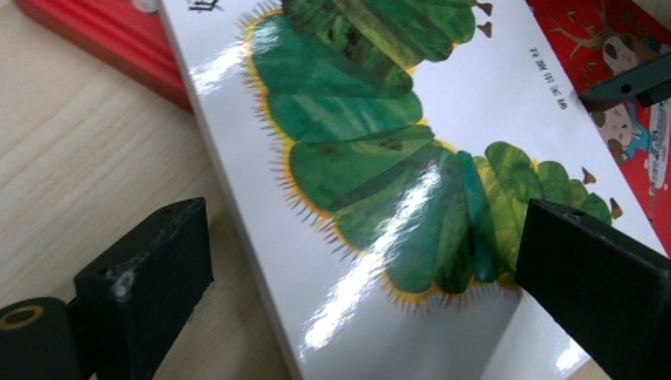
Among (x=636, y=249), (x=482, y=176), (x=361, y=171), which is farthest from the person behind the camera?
(x=482, y=176)

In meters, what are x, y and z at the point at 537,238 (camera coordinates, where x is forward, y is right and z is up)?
(0.085, 0.048, -0.011)

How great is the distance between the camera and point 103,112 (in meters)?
0.101

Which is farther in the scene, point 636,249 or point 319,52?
point 319,52

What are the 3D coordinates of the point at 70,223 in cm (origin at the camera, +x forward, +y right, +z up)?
(9.2, -6.9, -0.9)

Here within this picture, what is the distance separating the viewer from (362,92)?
9.7cm

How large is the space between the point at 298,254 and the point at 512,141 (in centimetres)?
7.6

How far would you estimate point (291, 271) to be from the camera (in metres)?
0.077

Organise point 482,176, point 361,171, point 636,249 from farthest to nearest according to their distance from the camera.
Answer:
point 482,176 → point 361,171 → point 636,249

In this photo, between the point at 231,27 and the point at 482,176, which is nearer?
the point at 231,27

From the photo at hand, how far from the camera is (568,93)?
13.2 centimetres

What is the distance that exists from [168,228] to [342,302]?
39 millimetres

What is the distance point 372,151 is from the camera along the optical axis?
9.0cm

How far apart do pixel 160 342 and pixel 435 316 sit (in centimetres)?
5.8

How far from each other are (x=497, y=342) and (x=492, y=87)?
0.260ft

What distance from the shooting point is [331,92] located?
92 millimetres

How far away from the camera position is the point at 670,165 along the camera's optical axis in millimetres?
163

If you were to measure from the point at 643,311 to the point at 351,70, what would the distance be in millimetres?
85

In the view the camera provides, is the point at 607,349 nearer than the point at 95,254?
Yes

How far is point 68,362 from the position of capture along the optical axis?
45 millimetres

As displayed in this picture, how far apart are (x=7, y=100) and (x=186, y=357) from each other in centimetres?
8.3

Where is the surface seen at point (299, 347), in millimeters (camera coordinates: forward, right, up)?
(73, -7, -32)

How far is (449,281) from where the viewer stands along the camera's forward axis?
8.7 cm
